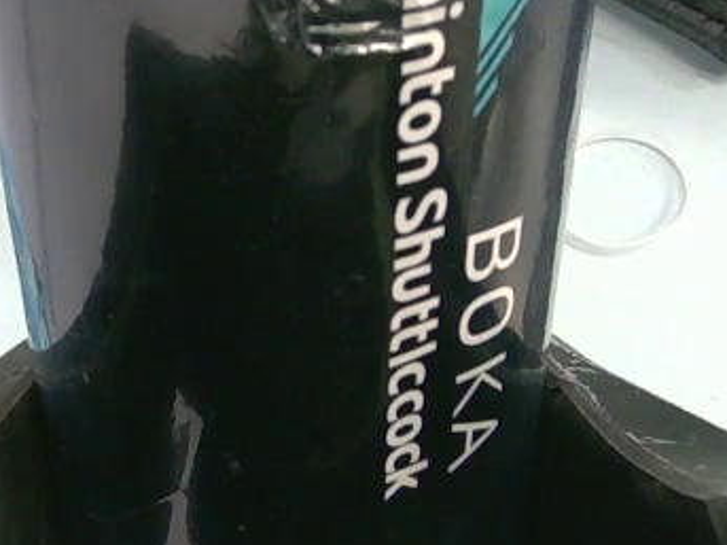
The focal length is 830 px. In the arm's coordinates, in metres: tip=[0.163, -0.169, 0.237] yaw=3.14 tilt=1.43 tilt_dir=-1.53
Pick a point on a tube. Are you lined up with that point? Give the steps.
Tube: at (261, 130)
Where the gripper would land if it went straight down: (300, 321)
Error right in the image ≈ 0.022 m (measured in the arm's xy plane; from this camera angle, the point appears left of the landing spot)
Error up in the image ≈ -0.020 m (measured in the arm's xy plane; from this camera angle, the point appears above the landing spot)
Image right, in the arm's axes = (cos(yaw), sin(yaw)) = (cos(3.14), sin(3.14)) = (-1.000, 0.002)
Image up, in the arm's axes = (-sin(yaw), cos(yaw)) = (-0.002, -1.000)
Move = error right × image right + error up × image up = 0.022 × (-1.000, 0.002) + (-0.020) × (-0.002, -1.000) = (-0.022, 0.020) m
Goal = tip + move = (0.163, -0.169) + (-0.022, 0.020) = (0.141, -0.149) m
Distance to move = √((-0.022)² + 0.020²) = 0.030 m
Lined up (within 0.02 m)? 0.030 ≥ 0.02, so no
